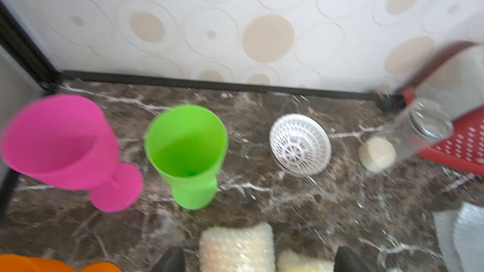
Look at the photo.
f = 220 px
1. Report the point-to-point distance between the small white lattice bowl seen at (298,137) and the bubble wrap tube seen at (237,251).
9.3 inches
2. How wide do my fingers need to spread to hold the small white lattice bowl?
4.5 inches
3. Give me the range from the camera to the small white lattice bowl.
17.2 inches
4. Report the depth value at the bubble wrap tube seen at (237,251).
10.4 inches
